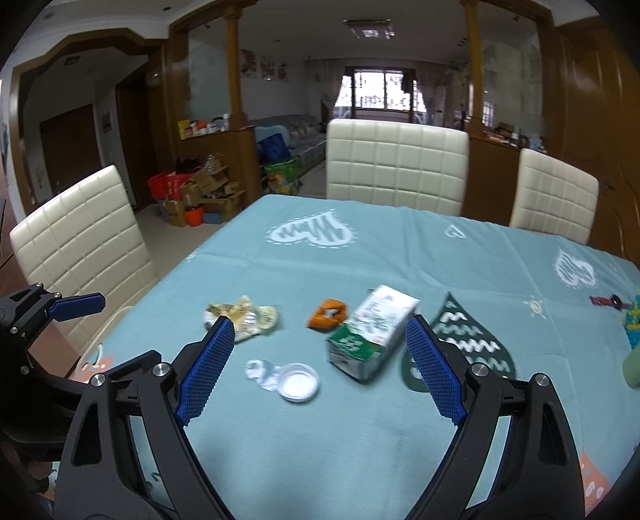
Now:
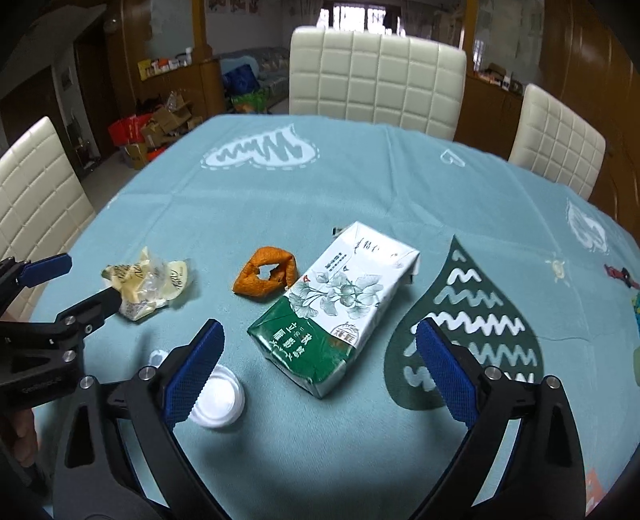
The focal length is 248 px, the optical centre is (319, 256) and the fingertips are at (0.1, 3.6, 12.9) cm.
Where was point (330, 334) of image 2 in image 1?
[369, 341]
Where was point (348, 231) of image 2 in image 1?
[377, 290]
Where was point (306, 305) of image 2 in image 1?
[355, 327]
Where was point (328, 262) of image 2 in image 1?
[366, 306]
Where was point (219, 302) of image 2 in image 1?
[298, 332]
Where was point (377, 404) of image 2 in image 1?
[396, 387]
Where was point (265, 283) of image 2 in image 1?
[329, 319]
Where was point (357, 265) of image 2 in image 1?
[383, 308]
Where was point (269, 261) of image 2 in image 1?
[332, 307]
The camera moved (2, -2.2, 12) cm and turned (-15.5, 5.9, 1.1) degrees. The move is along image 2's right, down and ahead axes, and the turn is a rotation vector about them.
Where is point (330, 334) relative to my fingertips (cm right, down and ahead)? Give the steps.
Match in image 1: (369, 341)
Lens distortion: too large to triangulate
Estimated depth ≈ 11.8 cm
Right of the camera = (x − centre x) × depth ÷ focal length = (330 − 319) × 11.8 ÷ 248 = 0.5 cm
Down from the camera = (y − centre y) × depth ÷ focal length = (334 − 256) × 11.8 ÷ 248 = 3.7 cm
From the fingertips = (right, down, depth) − fingertips = (0.5, 3.7, 11.8) − (0.1, 3.6, 12.9) = (0.4, 0.1, -1.1) cm
Between the fingers? yes
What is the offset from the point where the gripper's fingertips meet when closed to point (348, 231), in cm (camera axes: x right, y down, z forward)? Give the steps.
Match in image 1: (377, 290)
Lens distortion: small
Without the rotation = (377, 290) rotated by (15.5, -5.9, -1.1) degrees = (350, 222)
Shift in y = 222 − 231 = -9 px, too small to triangulate
Estimated depth ≈ 16.2 cm
Right of the camera = (x − centre x) × depth ÷ focal length = (348 − 319) × 16.2 ÷ 248 = 1.9 cm
Down from the camera = (y − centre y) × depth ÷ focal length = (231 − 256) × 16.2 ÷ 248 = -1.6 cm
From the fingertips = (right, down, depth) − fingertips = (1.9, -1.6, 16.2) − (0.1, 3.6, 12.9) = (1.8, -5.2, 3.3) cm
Between the fingers? no
